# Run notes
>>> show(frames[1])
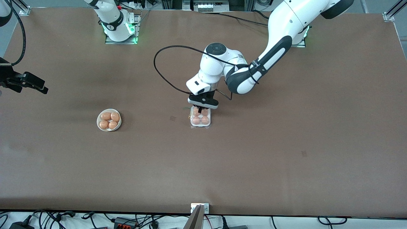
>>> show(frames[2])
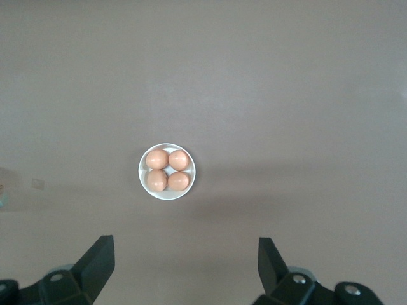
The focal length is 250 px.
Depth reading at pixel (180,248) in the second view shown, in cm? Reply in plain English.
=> It's roughly 57.6 cm from the lens.
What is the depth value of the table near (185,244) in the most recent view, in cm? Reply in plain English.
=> It's 57.5 cm away.
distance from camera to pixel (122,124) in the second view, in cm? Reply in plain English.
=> Roughly 55.3 cm from the viewpoint.
